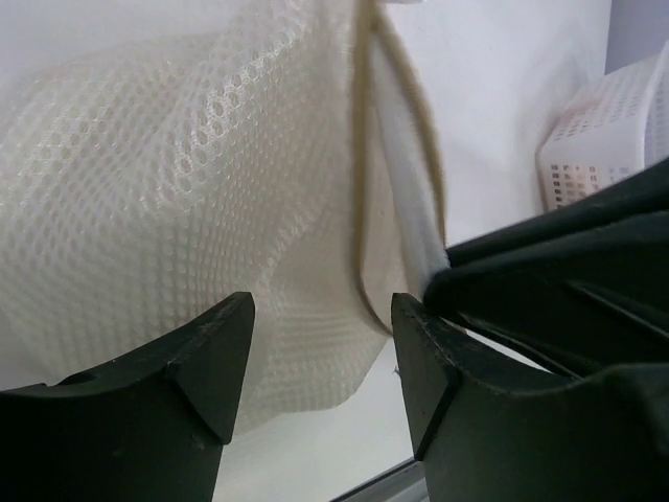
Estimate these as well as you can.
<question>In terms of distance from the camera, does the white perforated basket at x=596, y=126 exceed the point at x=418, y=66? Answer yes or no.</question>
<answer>Yes</answer>
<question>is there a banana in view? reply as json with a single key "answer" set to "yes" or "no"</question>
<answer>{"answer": "no"}</answer>
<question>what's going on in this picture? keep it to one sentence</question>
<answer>a black gripper is reaching toward a piece of white textured fabric with a tan edge on a white surface, with another black gripper-like part coming in from the right and part of a white perforated container in the upper right.</answer>
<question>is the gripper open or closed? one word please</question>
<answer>open</answer>
